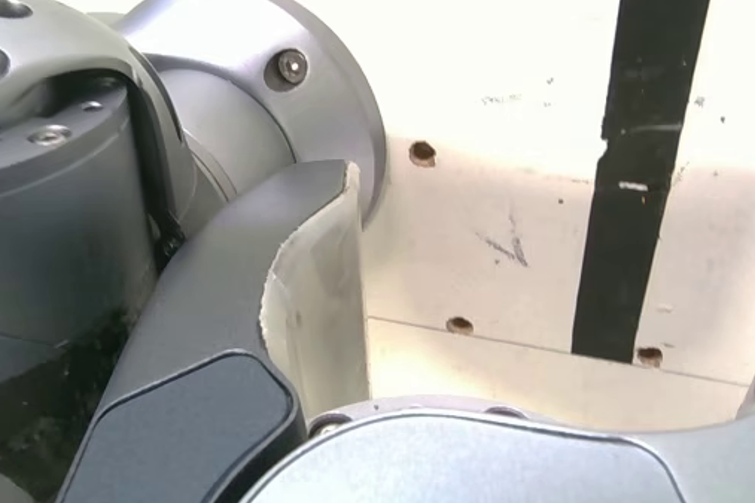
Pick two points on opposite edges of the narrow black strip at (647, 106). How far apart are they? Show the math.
Real size ≈ 2.0 cm
Endpoints: (608, 98), (683, 114)
Size in pixels = √((683 − 608)² + (114 − 98)²) = 77 px
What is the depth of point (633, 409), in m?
0.210
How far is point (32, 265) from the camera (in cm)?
9.1
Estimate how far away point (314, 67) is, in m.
0.170
